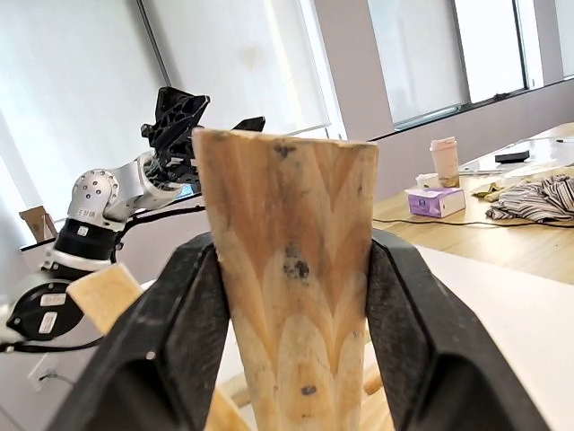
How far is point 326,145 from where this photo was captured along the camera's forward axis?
0.217 ft

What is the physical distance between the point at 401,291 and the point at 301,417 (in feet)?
0.194

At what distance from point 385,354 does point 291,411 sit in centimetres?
4.2

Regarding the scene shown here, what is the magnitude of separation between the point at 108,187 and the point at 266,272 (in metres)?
0.355

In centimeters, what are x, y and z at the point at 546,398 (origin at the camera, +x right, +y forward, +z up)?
(24.0, 25.3, -16.7)

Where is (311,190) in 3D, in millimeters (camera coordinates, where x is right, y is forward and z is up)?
(4, 67, 8)

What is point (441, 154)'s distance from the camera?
0.925m

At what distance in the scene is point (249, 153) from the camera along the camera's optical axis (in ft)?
0.210

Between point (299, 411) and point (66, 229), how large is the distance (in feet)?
1.190

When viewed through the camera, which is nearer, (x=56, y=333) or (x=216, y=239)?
(x=216, y=239)

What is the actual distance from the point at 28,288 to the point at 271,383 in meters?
0.346

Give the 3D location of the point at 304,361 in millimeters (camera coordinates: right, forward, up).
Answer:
(3, 82, -42)

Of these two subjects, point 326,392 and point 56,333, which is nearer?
point 326,392

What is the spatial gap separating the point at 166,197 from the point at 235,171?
33.5 centimetres

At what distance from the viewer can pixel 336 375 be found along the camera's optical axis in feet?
0.281

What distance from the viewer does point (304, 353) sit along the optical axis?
81 mm

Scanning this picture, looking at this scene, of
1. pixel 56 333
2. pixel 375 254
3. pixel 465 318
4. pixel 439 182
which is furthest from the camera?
pixel 439 182

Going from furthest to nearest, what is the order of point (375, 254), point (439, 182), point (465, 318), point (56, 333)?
point (439, 182) → point (56, 333) → point (375, 254) → point (465, 318)

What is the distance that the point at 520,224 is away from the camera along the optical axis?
0.590 metres

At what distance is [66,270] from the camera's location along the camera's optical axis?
0.316 meters

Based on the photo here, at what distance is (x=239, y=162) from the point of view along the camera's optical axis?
0.212 feet

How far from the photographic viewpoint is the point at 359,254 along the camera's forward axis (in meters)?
0.075
